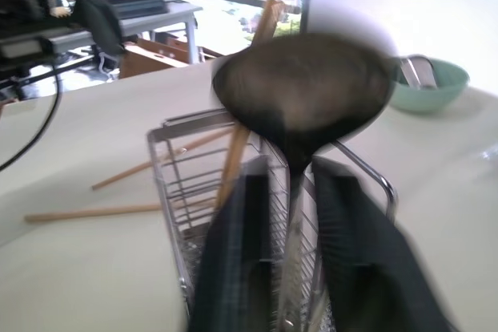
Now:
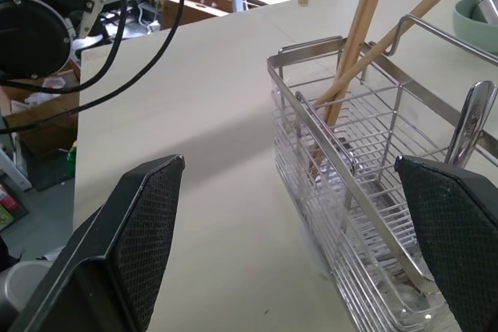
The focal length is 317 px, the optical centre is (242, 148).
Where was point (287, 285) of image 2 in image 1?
out of view
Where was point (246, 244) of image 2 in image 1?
out of view
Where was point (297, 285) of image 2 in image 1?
out of view
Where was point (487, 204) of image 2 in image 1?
on the gripper
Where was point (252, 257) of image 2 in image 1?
out of view
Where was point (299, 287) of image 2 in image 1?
out of view
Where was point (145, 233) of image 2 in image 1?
on the gripper
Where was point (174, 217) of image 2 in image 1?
on the gripper
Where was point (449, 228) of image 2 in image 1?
on the gripper
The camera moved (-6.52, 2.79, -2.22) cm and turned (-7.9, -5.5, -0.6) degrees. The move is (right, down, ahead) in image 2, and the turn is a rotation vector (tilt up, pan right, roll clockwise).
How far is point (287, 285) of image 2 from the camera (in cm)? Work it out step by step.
In image 1: out of view, so can't triangulate
Estimated depth ≈ 26.7 cm
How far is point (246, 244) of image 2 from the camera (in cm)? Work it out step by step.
In image 1: out of view, so can't triangulate
Estimated depth ≈ 29.9 cm
